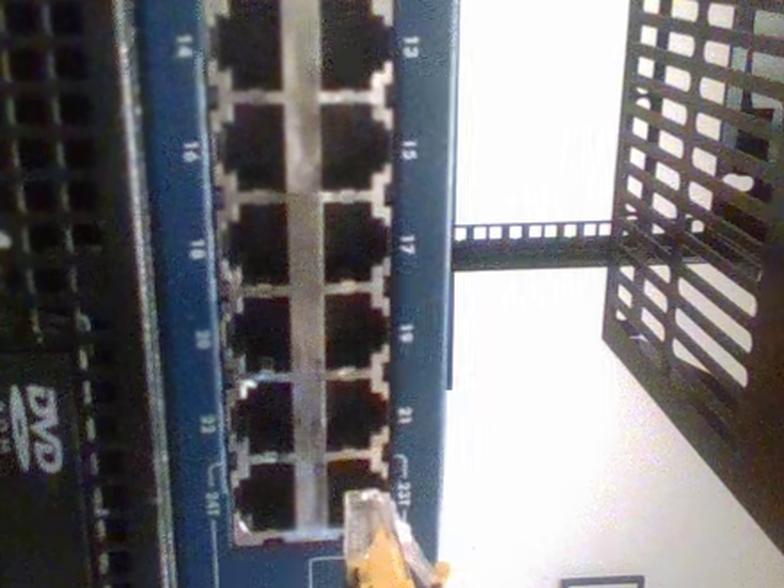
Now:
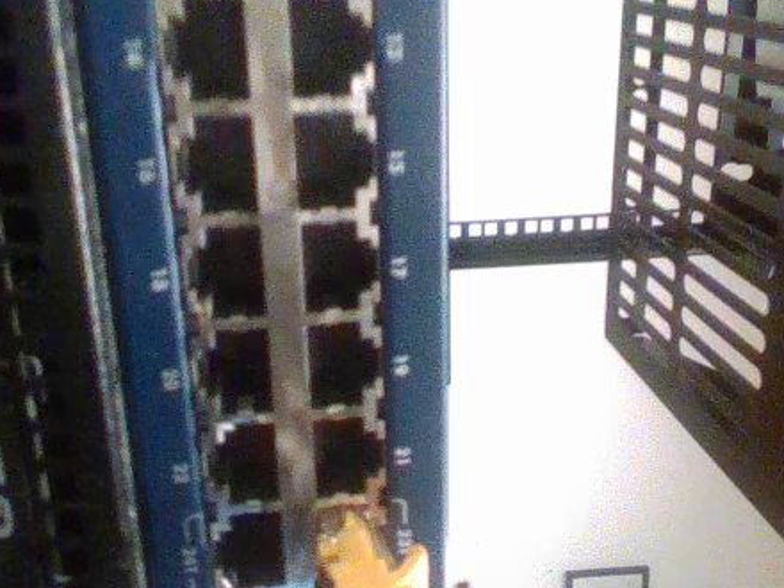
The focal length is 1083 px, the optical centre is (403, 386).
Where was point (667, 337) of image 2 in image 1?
[661, 338]
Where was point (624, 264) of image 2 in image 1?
[623, 268]
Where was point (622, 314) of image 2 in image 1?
[620, 316]
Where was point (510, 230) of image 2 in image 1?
[515, 234]
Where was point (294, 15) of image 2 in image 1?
[324, 17]
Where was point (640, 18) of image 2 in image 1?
[645, 29]
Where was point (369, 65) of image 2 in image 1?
[388, 63]
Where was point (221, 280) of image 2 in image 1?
[251, 251]
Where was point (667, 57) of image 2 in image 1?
[669, 68]
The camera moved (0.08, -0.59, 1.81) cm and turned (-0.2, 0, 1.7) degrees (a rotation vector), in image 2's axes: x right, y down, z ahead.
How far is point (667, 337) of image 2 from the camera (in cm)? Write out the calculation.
Same point in image 1: (661, 338)
Lens distortion: small
With the camera's turn undone = (661, 338) rotated by (0.2, 0, -1.7) degrees = (659, 327)
Parallax in y = 327 - 337 = -10 px
Pixels from centre = 327 - 386 = -59 px
Depth = (focal length × move down - pixels from centre × move ahead) / parallax = (1083 × (-0.59) - (-59) × 1.81) / (-10) = (-638.97 - (-106.79)) / (-10) = -532.18 / (-10) = 53.2 cm
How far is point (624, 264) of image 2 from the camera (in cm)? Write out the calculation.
Same point in image 1: (623, 268)
Lens distortion: small
With the camera's turn undone = (623, 268) rotated by (0.2, 0, -1.7) degrees = (619, 258)
Parallax in y = 258 - 264 = -6 px, too small to triangulate
Depth by eye ≈ 61.0 cm
